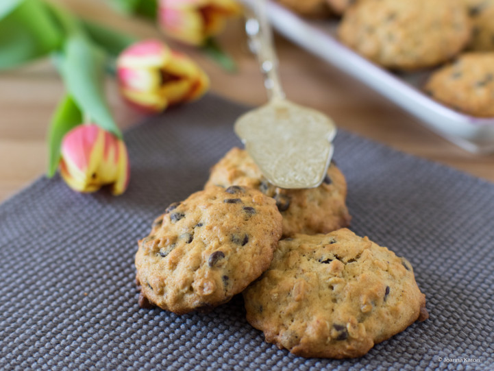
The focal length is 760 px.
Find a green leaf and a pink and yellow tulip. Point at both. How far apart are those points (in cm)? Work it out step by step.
Green leaf: at (88, 81), depth ≈ 43.6 cm
Pink and yellow tulip: at (158, 77), depth ≈ 45.0 cm
Offset in the image plane ≈ 3.9 cm
Depth offset = 45.0 - 43.6 = 1.4 cm
Distance = sqrt(offset in the image plane^2 + depth offset^2) = sqrt(3.9^2 + 1.4^2) = 4.1 cm
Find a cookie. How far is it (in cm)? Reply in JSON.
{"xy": [334, 295], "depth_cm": 32.5}
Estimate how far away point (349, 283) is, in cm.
32.6
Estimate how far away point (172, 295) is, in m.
0.33
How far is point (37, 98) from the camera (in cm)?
49.2
